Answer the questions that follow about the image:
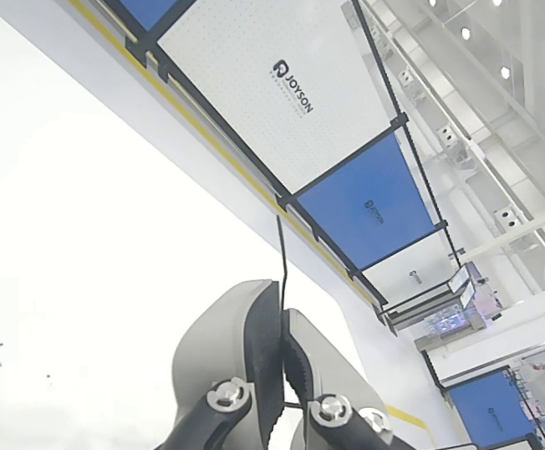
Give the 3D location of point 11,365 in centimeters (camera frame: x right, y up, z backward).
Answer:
(-13.8, -7.4, -18.9)

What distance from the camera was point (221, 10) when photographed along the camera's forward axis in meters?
2.152

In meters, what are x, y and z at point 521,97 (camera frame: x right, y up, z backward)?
(3.346, 1.652, -5.438)

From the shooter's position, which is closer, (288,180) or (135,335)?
(135,335)

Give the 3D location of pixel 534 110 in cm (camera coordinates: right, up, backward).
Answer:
(346.1, 145.2, -529.4)

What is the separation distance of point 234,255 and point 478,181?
587.5 centimetres

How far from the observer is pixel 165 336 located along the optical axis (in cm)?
29.8

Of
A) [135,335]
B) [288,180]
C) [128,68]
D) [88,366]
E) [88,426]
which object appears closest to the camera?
[88,426]

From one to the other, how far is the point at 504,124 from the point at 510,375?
11.605 feet

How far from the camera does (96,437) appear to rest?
199 mm

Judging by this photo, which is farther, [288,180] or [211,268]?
[288,180]

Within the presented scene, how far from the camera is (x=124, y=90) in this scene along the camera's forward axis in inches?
72.23

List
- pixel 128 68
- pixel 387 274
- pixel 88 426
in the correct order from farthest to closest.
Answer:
pixel 387 274, pixel 128 68, pixel 88 426

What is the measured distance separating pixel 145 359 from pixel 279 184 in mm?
2668

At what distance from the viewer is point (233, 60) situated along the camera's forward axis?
231.0cm

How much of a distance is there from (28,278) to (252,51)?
2267mm

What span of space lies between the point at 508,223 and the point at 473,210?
0.485 m

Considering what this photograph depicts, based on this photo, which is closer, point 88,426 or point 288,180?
point 88,426

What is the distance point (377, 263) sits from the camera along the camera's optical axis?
357.3 centimetres

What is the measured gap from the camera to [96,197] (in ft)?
1.081

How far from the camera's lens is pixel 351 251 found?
346.5 centimetres

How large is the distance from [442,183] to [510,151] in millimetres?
938

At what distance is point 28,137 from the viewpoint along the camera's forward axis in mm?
308
